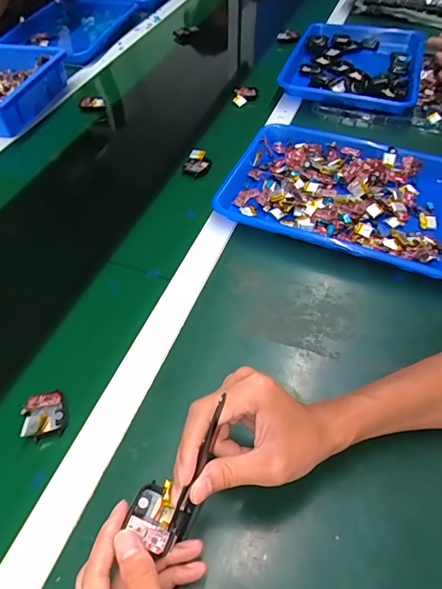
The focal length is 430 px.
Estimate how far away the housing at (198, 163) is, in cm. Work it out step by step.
Edges: (204, 150), (190, 176)
Real span ~ 4.7 cm
Span in the image = sqrt((204 - 190)**2 + (176 - 150)**2) = 30 px
Depth = focal length * real span / span in the image = 430 * 4.7 / 30 = 67.4 cm
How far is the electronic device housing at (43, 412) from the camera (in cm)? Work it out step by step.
Edges: (38, 394), (38, 439)
Real span ~ 4.4 cm
Span in the image = 439 - 394 = 45 px
Depth = focal length * real span / span in the image = 430 * 4.4 / 45 = 42.0 cm
